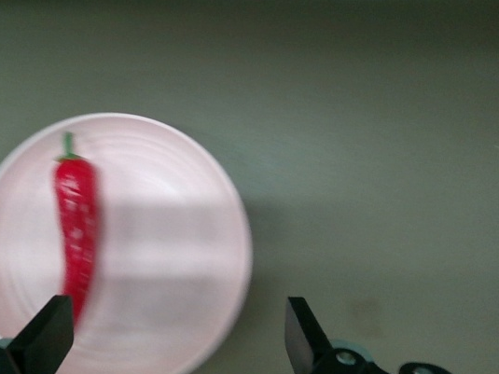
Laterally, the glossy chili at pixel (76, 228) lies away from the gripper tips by 8.2 cm to the left.
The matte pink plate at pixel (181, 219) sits 11.6 cm from the gripper's fingertips.
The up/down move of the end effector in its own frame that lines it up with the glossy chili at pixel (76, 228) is 0.8 cm up.
